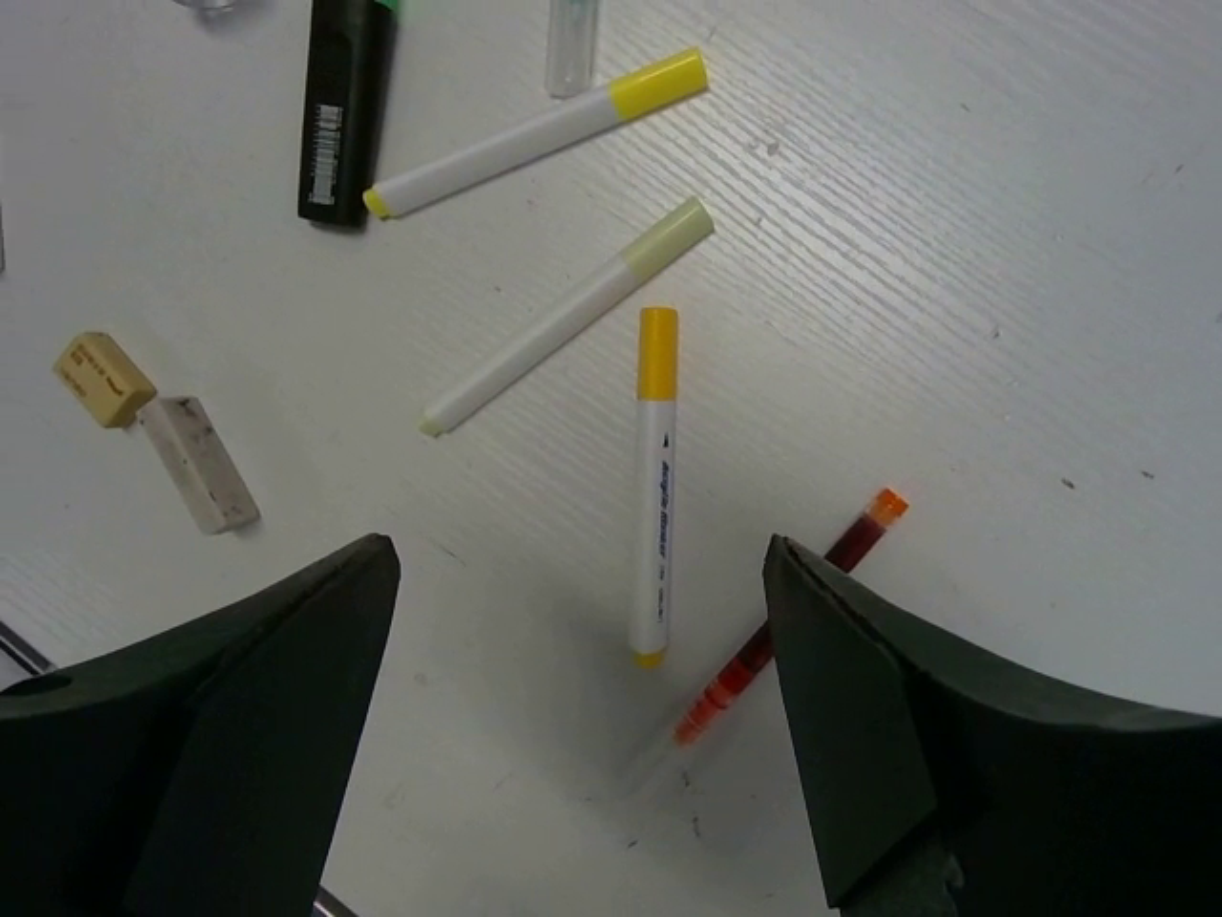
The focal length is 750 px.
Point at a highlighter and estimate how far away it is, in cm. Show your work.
Position in the image: (350, 29)
Opposite edges: (303, 108), (379, 114)
Size in pixels = sqrt((379 - 303)^2 + (114 - 108)^2) = 76 px
Real size: about 2.6 cm
Distance = focal length * real size / size in pixels = 750 * 2.6 / 76 = 25.7 cm
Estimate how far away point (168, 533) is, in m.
0.303
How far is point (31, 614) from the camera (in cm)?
32.5
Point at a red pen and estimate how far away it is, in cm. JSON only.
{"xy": [888, 505], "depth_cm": 23.8}
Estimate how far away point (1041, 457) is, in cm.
23.0
